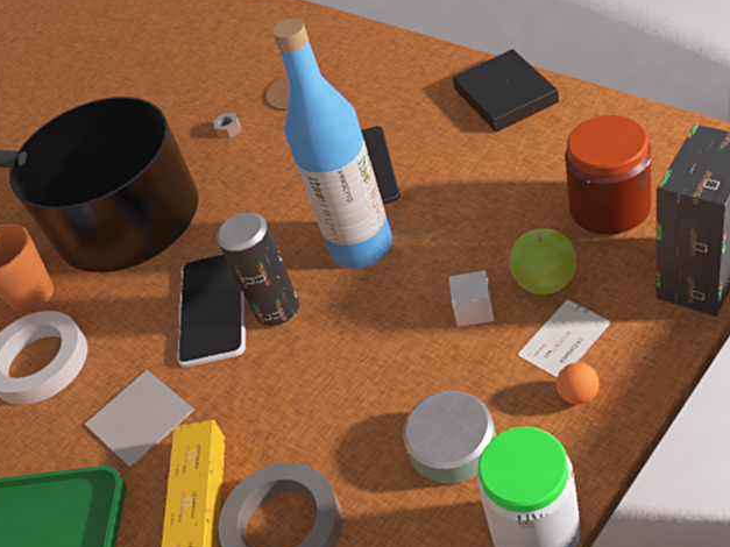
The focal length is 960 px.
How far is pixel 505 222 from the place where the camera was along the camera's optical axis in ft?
3.579

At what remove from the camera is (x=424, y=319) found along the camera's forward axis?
1.024 m

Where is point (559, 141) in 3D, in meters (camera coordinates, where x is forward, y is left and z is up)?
(1.161, -0.237, 0.161)

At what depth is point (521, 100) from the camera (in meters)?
1.193

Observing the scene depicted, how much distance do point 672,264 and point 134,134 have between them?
0.716 meters

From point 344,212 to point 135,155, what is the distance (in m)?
0.401

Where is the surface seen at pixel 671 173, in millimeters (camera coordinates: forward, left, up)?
(866, -280, 91)

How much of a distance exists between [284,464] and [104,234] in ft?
1.288

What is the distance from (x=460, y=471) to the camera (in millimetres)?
869

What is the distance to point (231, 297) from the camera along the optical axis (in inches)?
43.26

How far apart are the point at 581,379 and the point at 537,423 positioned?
0.062 meters

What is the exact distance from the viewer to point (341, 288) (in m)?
1.081

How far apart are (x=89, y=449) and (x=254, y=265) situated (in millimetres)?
261

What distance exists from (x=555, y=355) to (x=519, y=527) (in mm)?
247

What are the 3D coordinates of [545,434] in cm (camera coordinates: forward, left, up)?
(76.0, -14.4, -12.9)

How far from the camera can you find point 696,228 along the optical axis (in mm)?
867

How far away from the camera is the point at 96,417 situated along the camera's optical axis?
1.033 m

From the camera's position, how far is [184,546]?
86.6 centimetres
